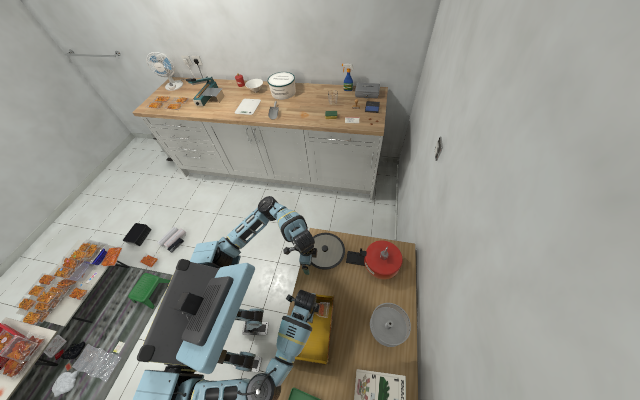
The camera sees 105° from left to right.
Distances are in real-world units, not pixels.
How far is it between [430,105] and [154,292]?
2.619 metres

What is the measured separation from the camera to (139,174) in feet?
9.962

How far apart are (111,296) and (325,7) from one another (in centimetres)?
293.8

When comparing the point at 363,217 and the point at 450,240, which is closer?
the point at 450,240

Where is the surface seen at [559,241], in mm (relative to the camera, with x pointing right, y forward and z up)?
(409, 422, -71)

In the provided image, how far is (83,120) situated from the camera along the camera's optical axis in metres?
2.848

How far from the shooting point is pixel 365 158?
2.139m

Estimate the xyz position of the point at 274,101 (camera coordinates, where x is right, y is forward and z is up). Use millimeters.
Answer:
(-397, 2160, 860)

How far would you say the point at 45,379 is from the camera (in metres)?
1.819

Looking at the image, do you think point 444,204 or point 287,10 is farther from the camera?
point 287,10

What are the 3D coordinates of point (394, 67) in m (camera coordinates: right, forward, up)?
(0.617, 2.048, 1.097)

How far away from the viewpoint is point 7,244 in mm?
2360

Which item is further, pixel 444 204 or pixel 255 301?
pixel 255 301

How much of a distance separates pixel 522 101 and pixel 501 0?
426 mm

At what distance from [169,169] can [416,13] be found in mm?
3005

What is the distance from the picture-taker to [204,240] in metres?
2.428

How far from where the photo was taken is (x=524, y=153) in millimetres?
549

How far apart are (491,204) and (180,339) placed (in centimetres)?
107.2

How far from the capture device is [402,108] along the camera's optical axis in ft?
7.625

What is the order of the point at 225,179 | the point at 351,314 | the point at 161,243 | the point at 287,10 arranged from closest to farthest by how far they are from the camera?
the point at 351,314
the point at 287,10
the point at 161,243
the point at 225,179

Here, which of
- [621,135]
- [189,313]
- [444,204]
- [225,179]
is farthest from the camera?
[225,179]

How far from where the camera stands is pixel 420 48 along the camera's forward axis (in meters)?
1.900

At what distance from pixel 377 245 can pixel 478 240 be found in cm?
64.7
